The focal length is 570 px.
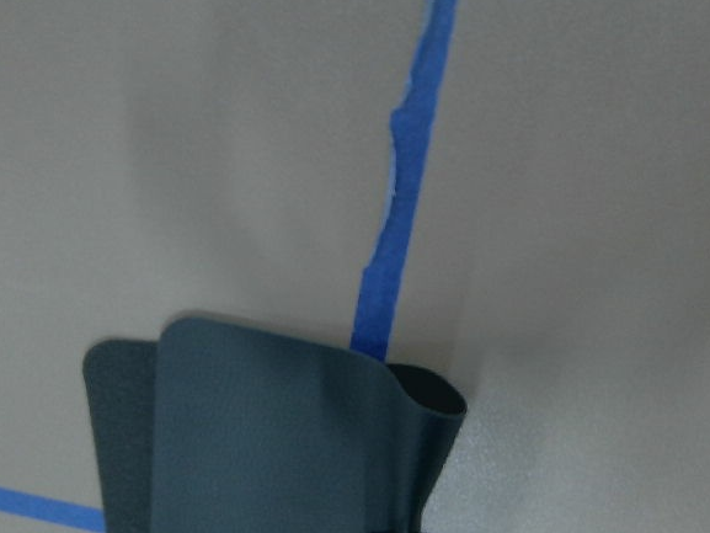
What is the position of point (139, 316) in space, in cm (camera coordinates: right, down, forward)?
(-6.0, 1.4, 15.8)

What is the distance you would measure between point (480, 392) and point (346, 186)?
67 mm

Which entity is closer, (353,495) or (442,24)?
(442,24)

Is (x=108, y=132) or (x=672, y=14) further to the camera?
(x=108, y=132)

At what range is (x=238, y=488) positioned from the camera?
166 mm

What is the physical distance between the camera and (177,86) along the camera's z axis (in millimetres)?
135

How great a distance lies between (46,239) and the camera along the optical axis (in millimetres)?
153

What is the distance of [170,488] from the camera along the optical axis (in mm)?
173

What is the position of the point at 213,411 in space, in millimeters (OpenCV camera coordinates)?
(-40, 41, 162)

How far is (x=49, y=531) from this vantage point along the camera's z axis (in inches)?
7.48

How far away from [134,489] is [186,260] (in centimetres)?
8.0

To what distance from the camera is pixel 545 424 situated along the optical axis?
0.511 ft

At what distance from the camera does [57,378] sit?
0.553 feet

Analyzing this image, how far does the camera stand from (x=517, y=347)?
149 mm

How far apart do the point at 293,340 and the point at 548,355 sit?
0.220 feet

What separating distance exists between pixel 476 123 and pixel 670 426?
9.6 centimetres

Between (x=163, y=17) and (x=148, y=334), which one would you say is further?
(x=148, y=334)

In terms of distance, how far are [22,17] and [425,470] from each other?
14.7cm

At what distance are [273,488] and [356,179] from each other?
0.091m

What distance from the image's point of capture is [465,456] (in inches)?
6.39

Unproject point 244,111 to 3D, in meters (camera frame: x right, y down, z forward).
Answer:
(-0.027, -0.037, 0.135)
